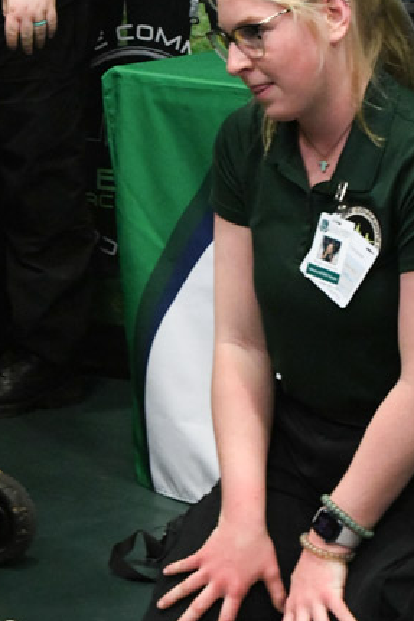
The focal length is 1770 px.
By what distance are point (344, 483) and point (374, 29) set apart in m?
0.58

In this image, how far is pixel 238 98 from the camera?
3031 millimetres

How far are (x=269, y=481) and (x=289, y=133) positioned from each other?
48 cm

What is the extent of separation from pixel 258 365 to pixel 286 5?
526 millimetres

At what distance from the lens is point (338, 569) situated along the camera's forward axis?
2.27 metres

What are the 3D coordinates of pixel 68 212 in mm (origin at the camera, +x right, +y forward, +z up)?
(-291, 3712, 206)

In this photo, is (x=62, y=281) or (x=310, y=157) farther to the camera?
(x=62, y=281)

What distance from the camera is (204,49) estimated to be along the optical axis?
13.0 feet

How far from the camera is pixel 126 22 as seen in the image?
3995mm

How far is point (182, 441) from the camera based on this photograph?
320 cm

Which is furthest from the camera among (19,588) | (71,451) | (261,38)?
(71,451)

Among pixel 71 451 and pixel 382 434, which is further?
pixel 71 451

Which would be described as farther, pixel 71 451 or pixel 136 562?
pixel 71 451

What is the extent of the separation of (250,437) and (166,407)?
0.81 meters

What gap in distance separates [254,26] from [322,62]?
0.10 m

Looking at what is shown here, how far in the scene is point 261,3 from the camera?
2164 mm

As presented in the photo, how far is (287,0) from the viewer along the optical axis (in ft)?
7.09

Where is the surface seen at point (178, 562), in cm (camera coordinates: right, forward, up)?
(-4, 241, -34)

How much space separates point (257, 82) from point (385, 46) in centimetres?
20

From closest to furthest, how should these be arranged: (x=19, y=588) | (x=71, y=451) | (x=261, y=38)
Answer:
(x=261, y=38) → (x=19, y=588) → (x=71, y=451)

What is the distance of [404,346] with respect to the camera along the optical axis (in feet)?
7.23

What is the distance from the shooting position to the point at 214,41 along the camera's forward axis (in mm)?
3527

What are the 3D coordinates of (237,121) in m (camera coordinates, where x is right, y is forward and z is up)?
(0.04, 2.45, 0.26)
